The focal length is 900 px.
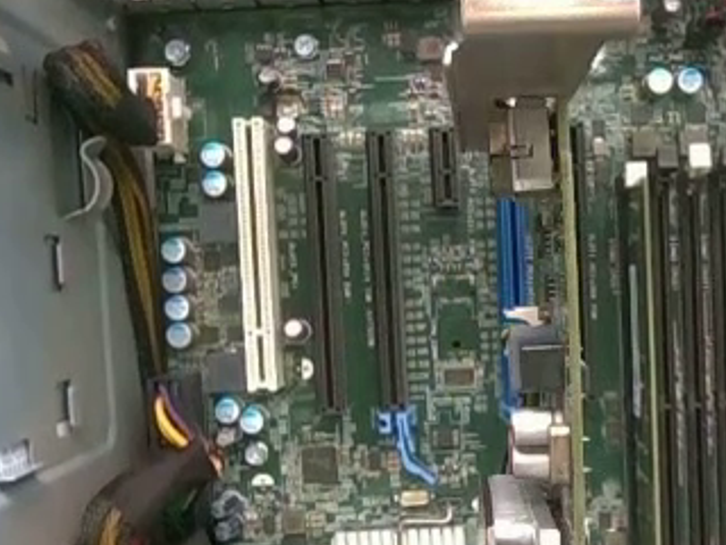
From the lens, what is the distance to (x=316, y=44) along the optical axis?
29.8 cm

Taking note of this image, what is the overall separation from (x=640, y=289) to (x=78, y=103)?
0.17m

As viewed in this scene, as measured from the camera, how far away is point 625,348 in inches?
11.23

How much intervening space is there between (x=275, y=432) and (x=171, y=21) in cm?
13.8

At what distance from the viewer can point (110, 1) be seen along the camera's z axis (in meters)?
0.29

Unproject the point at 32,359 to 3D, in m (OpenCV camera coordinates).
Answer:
(-0.081, 0.022, 0.231)

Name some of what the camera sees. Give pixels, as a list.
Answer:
- gpu (527,39)

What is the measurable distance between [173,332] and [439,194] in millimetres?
95

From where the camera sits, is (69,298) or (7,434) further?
(69,298)

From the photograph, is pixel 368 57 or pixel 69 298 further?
pixel 368 57

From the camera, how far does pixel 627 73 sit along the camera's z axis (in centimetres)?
28.8

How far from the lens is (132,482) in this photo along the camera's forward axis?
237 mm

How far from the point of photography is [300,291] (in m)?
0.30

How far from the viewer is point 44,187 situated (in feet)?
0.80

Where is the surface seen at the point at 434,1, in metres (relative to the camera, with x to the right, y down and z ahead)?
(0.024, -0.088, 0.295)

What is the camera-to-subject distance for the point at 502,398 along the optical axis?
28.9cm

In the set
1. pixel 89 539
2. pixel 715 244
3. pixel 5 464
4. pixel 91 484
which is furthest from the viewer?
pixel 715 244
